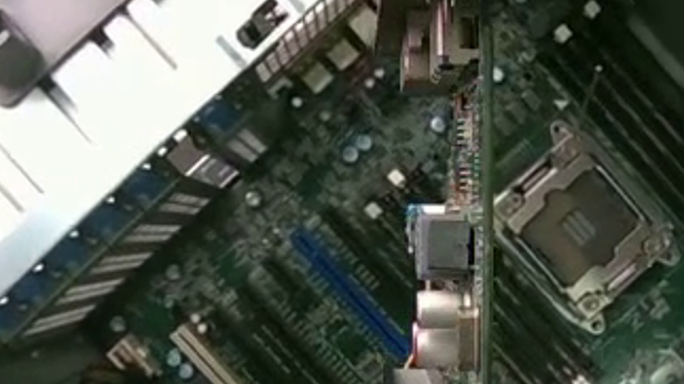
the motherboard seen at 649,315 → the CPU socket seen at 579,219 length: 7 cm
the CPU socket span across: 8 cm
